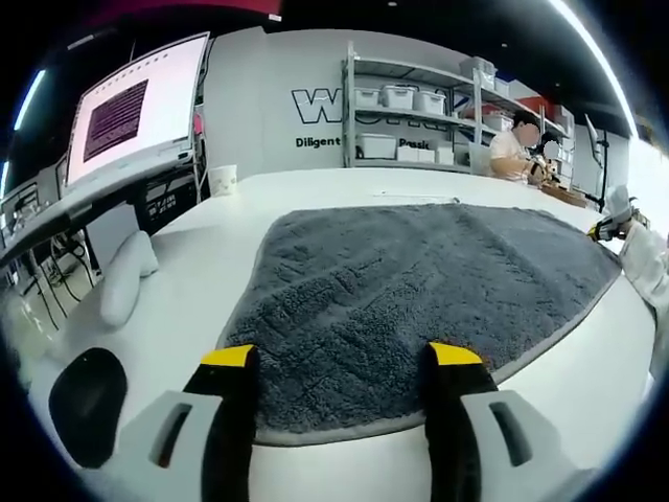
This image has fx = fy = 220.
From the lens, the spot at <384, 111> is about 1.82 metres away.
From the viewpoint, the spot at <336, 117> is farther than the spot at <241, 200> by approximately 1.84 metres.
The vector from the spot at <301, 90> to the spot at <337, 65> has a length of 0.56 metres.
The range from the camera to the spot at <246, 113> is 2.06 metres.
The spot at <301, 90> lies at roughly 2.10 metres from the camera.
